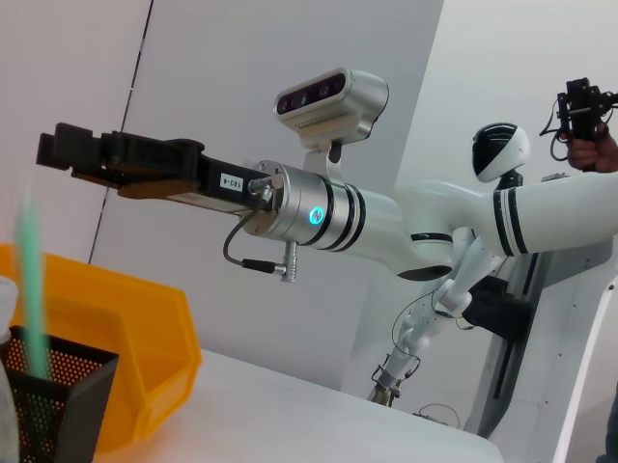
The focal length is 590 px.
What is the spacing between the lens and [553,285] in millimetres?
1880

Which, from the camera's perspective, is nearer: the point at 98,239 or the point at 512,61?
the point at 98,239

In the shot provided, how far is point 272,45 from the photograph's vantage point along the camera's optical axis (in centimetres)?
83.2

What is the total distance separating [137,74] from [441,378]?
188.5 cm

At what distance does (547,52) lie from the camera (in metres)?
2.28

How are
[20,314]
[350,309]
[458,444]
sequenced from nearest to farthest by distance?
[20,314] < [458,444] < [350,309]

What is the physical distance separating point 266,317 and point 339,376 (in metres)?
0.13

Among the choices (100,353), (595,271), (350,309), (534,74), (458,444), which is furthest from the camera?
(534,74)

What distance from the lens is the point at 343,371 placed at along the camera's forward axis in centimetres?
84.3

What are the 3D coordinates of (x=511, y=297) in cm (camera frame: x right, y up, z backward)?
(68.6, -20.9, -194.5)

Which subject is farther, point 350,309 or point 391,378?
point 391,378

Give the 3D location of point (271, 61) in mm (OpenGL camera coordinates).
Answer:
(-43, 245, -833)

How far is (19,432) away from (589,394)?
273.8cm

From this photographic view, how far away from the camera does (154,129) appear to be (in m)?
0.85

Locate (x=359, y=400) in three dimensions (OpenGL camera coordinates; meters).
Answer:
(0.074, -0.216, -0.764)

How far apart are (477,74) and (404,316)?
0.99 meters

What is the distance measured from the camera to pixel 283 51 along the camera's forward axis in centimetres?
83.1

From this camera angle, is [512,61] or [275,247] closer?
[275,247]

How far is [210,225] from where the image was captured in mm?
850

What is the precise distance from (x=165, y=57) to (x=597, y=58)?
198.1cm

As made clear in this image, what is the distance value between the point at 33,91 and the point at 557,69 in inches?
83.81

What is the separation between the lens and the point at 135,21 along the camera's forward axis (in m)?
0.81

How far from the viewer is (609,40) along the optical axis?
2.25m
